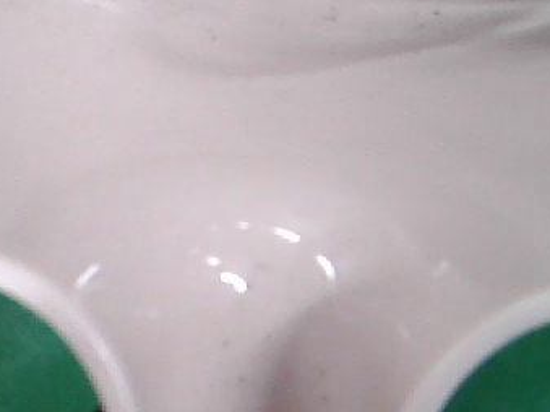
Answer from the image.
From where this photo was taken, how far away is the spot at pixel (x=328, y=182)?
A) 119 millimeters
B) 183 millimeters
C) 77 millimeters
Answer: A
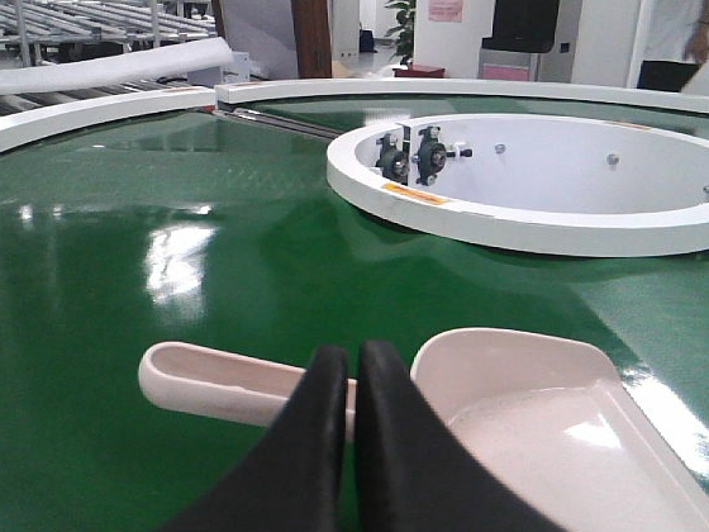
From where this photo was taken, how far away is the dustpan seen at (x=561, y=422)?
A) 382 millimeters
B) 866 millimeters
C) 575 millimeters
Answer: A
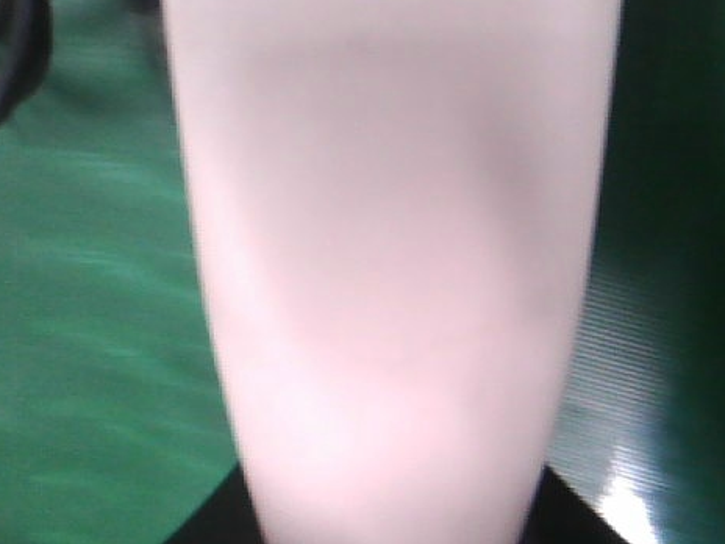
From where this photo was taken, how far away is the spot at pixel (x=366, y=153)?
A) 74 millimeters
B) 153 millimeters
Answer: A
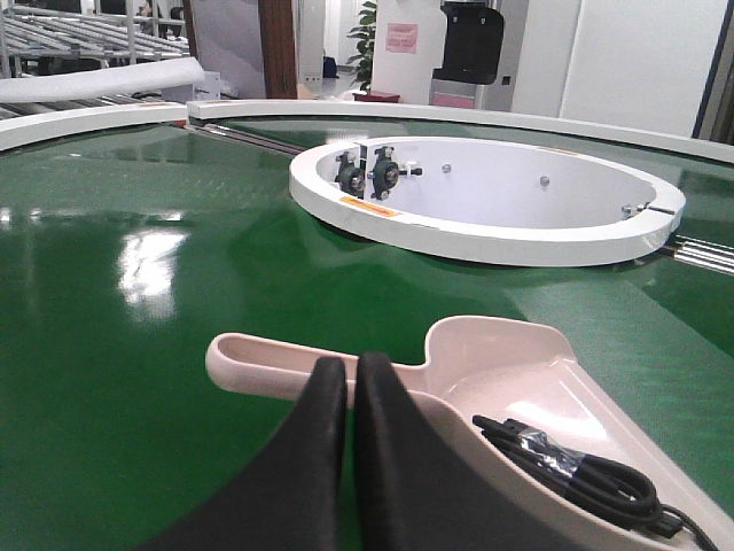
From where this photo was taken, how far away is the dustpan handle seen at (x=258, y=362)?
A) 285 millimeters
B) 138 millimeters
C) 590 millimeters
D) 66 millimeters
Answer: A
